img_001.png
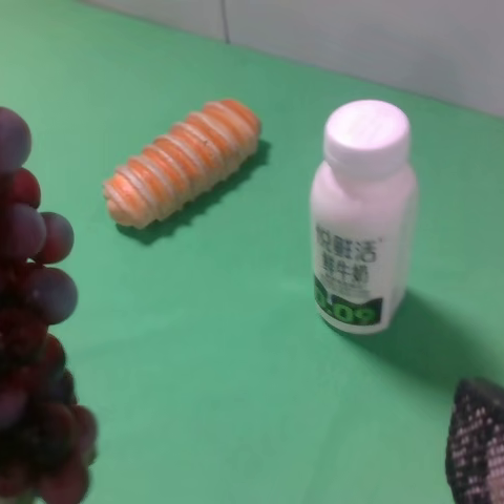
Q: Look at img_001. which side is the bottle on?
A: right
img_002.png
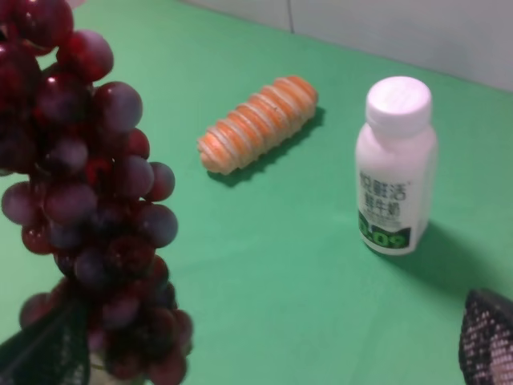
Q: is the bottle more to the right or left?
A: right
